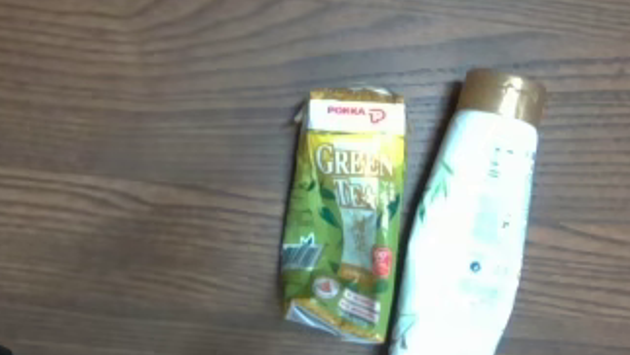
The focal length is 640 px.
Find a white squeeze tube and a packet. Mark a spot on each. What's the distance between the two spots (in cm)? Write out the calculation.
White squeeze tube: at (469, 233), depth ≈ 35.1 cm
Packet: at (344, 215), depth ≈ 34.0 cm
Offset across the image ≈ 7.0 cm
Depth offset = 35.1 − 34.0 = 1.1 cm
Distance = √(offset across the image² + depth offset²) = √(7.0² + 1.1²) = 7.1 cm
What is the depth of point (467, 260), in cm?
35.0
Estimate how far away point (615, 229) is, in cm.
39.8
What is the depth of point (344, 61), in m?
0.391
